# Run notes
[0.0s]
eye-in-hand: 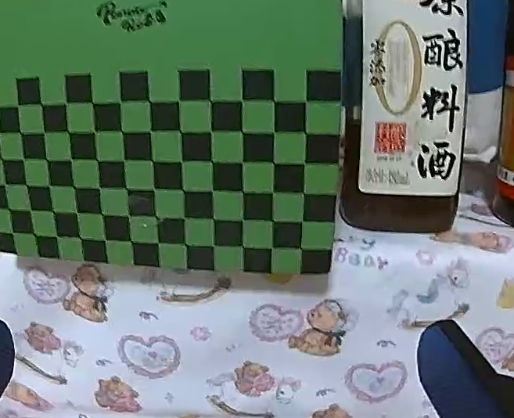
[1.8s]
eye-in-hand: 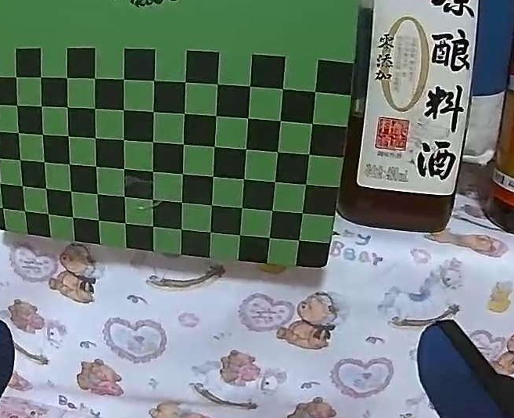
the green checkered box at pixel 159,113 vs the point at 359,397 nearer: the green checkered box at pixel 159,113
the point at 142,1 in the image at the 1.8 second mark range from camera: 0.18 metres
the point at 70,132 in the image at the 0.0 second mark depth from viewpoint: 0.21 metres
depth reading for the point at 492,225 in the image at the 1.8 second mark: 0.28 metres
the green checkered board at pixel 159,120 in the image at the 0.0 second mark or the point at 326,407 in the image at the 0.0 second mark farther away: the point at 326,407 in the image at the 0.0 second mark
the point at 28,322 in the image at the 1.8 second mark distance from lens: 0.26 metres
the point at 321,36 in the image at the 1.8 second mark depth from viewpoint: 0.18 metres
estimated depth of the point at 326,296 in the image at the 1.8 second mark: 0.25 metres
